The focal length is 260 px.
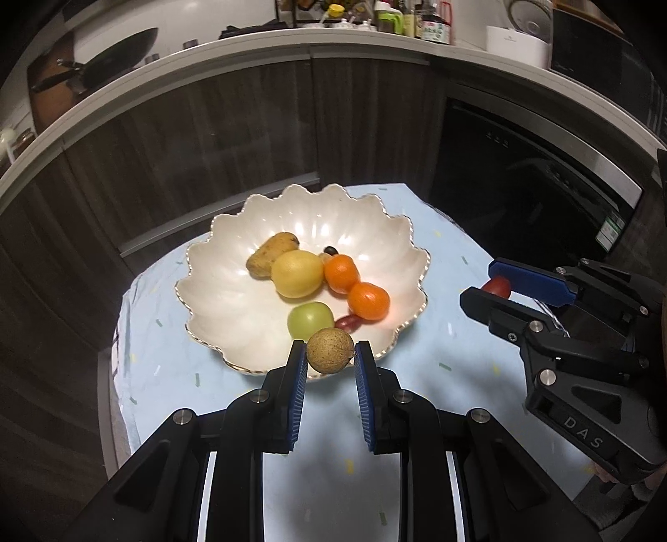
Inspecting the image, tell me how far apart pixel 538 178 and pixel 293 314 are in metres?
0.622

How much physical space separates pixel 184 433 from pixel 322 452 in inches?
7.37

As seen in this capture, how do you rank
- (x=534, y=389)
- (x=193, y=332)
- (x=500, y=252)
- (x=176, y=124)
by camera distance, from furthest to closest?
(x=500, y=252) → (x=176, y=124) → (x=193, y=332) → (x=534, y=389)

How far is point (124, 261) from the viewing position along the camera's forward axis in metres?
0.520

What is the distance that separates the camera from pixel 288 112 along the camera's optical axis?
1.579 feet

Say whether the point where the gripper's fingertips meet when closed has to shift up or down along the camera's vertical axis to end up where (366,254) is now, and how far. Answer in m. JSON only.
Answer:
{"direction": "up", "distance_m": 0.075}

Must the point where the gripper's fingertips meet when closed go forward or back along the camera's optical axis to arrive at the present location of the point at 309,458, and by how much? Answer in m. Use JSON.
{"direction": "forward", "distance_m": 0.067}

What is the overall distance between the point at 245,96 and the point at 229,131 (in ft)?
0.281

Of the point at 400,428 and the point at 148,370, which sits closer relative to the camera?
the point at 400,428

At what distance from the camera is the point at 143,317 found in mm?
292

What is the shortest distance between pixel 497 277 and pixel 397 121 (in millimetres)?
664

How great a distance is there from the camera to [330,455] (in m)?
0.199

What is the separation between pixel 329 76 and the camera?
444 mm

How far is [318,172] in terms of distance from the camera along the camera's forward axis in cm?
63.8

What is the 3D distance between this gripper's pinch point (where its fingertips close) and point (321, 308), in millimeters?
119

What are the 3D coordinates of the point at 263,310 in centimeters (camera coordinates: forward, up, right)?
(30.0, -3.2, -8.0)

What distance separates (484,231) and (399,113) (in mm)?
430

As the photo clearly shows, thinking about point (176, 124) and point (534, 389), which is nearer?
point (534, 389)

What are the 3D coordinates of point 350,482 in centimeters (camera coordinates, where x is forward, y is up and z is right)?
(18.0, -18.0, 1.8)

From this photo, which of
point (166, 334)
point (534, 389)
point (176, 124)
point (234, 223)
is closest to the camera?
point (534, 389)

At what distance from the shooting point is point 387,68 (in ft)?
1.528

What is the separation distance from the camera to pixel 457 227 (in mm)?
379

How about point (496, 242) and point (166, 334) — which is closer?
point (166, 334)

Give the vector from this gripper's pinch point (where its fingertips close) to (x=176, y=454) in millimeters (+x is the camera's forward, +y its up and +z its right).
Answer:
(-83, -11, -41)

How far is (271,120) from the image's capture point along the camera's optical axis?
480mm

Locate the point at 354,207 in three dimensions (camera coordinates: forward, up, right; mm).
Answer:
(351, 107, 35)

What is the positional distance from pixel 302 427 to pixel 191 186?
0.548 m
